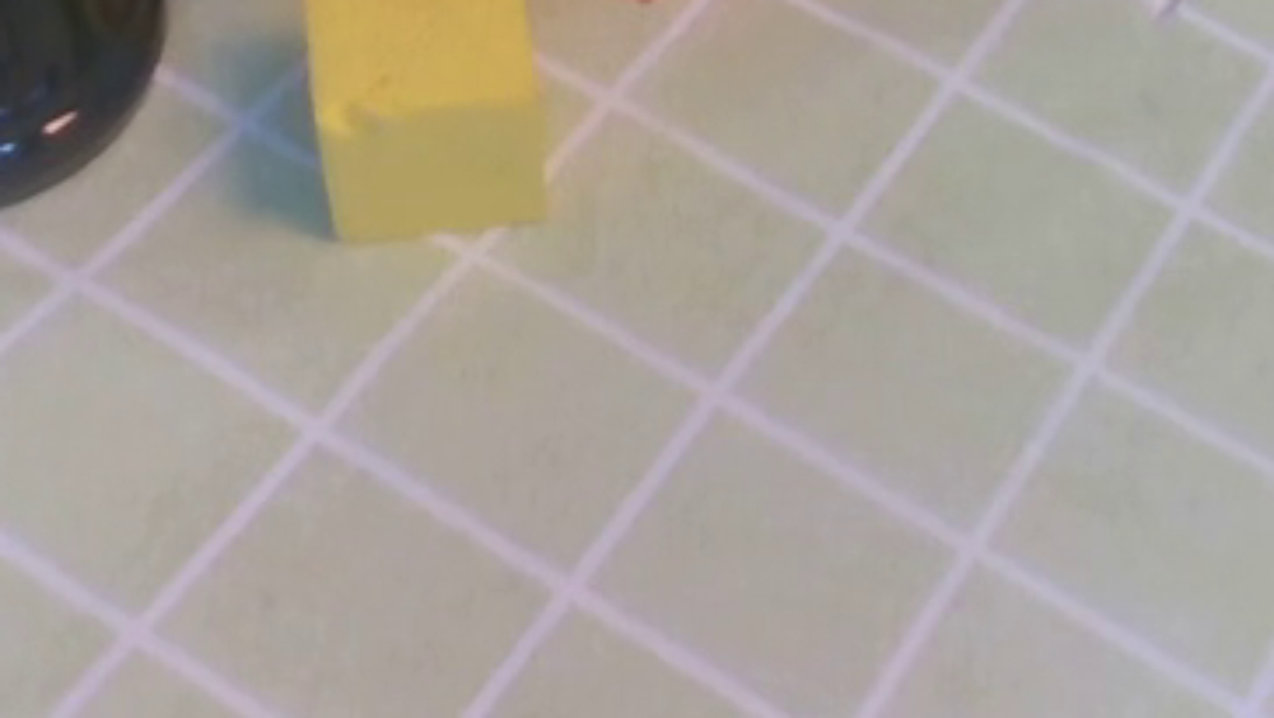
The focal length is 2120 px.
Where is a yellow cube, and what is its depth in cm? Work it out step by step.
Location: (418, 40)
Edges: (313, 98), (538, 70)
Span in pixels = √((538 - 313)² + (98 - 70)²) = 227 px
Actual span ≈ 3.5 cm
Distance = focal length × actual span / span in pixels = 2120 × 3.5 / 227 = 32.7 cm
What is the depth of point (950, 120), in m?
0.387
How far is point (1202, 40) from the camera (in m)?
0.404
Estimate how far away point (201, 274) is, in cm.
35.4
